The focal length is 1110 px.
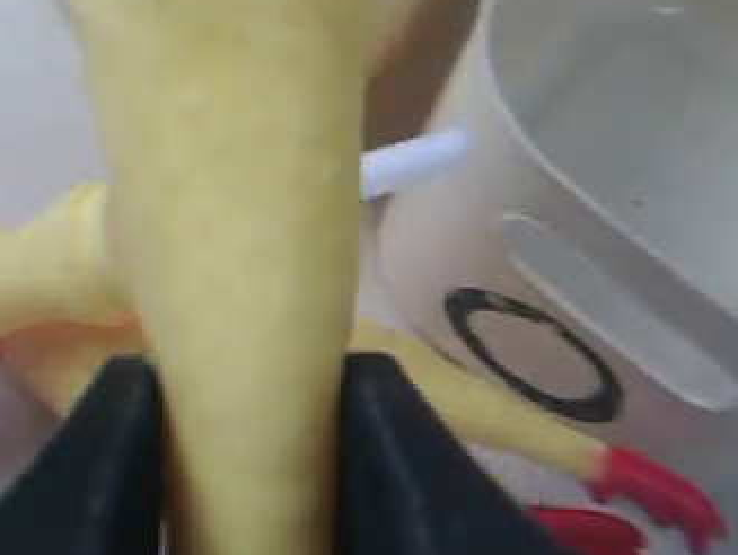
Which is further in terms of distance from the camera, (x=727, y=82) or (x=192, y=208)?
(x=727, y=82)

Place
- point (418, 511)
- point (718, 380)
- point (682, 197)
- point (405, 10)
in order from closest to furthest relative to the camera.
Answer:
point (418, 511) → point (718, 380) → point (405, 10) → point (682, 197)

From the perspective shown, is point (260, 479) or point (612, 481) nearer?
point (260, 479)

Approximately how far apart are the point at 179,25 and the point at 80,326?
8.91 inches

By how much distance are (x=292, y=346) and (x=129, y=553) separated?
2.3 centimetres

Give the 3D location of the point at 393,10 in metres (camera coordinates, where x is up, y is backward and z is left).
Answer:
(0.091, -0.376, -0.009)

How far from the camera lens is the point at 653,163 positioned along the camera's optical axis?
0.496 m

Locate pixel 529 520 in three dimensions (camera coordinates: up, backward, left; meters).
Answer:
(-0.018, -0.089, -0.012)

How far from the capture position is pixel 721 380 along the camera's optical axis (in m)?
0.327

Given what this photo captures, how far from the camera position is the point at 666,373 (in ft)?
1.123

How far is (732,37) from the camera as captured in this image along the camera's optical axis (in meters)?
0.523

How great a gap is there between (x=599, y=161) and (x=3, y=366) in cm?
26.2

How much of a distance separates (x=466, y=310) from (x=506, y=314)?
2.1cm

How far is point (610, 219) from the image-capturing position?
0.992 feet

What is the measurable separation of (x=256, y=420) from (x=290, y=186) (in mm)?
22

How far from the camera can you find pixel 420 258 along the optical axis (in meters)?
0.398

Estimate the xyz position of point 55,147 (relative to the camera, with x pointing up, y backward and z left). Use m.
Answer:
(0.051, -0.428, 0.124)

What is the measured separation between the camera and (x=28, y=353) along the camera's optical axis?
334 mm

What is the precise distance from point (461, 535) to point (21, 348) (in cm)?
27.4

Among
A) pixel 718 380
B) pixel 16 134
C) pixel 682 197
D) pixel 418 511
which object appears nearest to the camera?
pixel 418 511

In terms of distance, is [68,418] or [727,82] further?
[727,82]

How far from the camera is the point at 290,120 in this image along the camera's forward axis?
109 millimetres

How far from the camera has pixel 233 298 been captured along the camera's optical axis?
106mm
